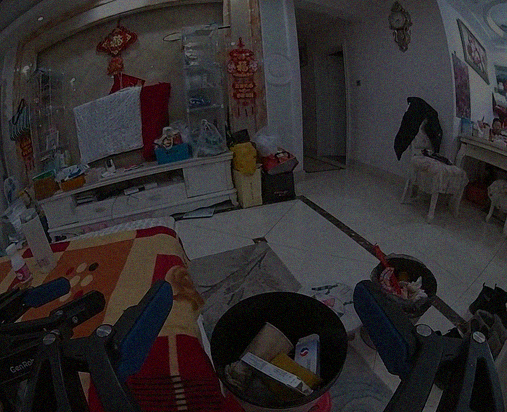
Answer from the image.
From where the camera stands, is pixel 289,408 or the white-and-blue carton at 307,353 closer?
pixel 289,408

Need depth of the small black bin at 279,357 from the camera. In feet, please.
~1.1 ft

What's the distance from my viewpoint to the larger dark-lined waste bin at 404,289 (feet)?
~2.0 ft

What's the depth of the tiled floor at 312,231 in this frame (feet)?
~5.0 ft

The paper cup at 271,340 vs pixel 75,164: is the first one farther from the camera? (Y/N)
N

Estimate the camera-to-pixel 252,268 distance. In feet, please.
~3.9 ft

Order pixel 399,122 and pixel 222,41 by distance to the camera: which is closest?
pixel 222,41

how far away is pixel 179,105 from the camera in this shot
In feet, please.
~6.5 ft

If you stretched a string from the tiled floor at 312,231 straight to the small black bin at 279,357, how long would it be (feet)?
~4.2 ft

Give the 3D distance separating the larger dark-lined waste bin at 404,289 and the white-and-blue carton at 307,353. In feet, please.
~1.7 ft

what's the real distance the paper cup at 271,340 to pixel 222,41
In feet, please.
~7.7 ft

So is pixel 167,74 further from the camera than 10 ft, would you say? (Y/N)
N

